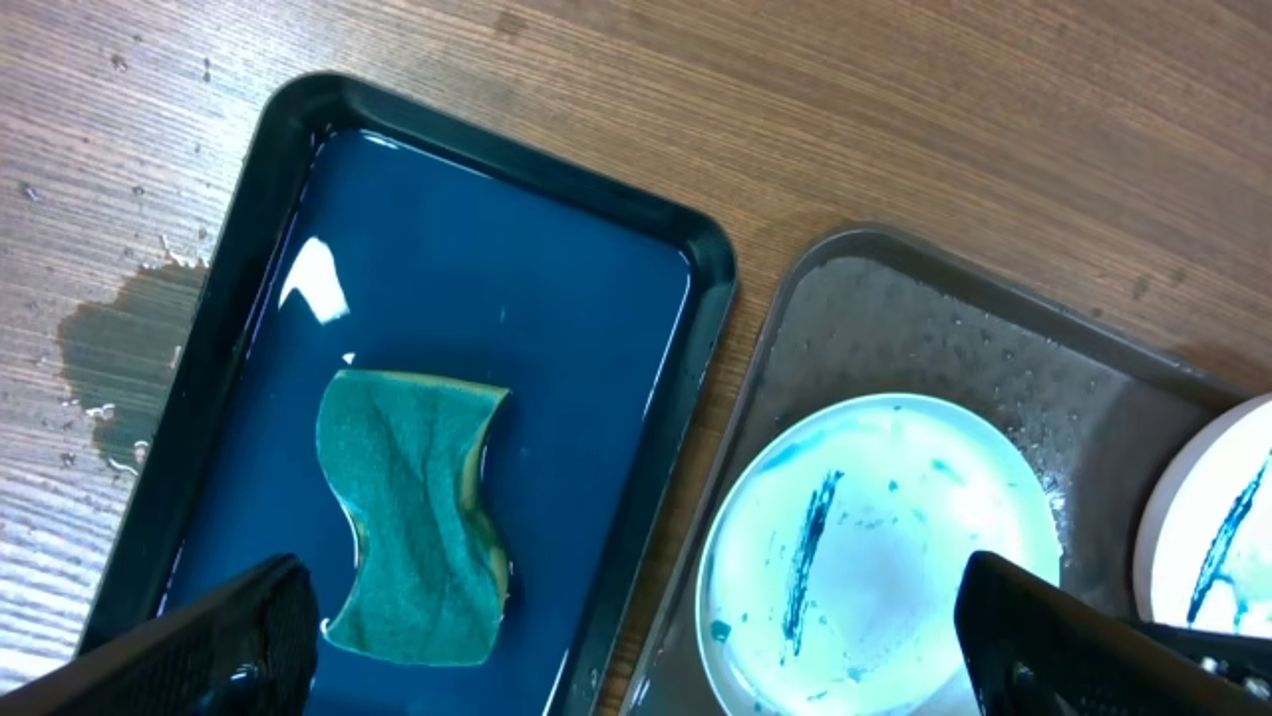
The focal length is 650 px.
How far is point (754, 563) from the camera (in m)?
0.307
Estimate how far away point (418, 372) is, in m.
0.279
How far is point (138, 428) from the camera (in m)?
0.263
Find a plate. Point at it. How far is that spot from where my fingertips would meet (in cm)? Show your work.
Where the fingertips would meet: at (630, 588), depth ≈ 9.5 cm
Plate: at (889, 488), depth ≈ 31.7 cm
Forward = object depth − fingertip depth = 31.7 − 9.5 = 22.2 cm
Right of the fingertips ≈ 12.5 cm
Down from the fingertips ≈ 2.9 cm
Total distance = √(forward² + right² + down²) = √(22.2² + 12.5² + 2.9²) = 25.6 cm
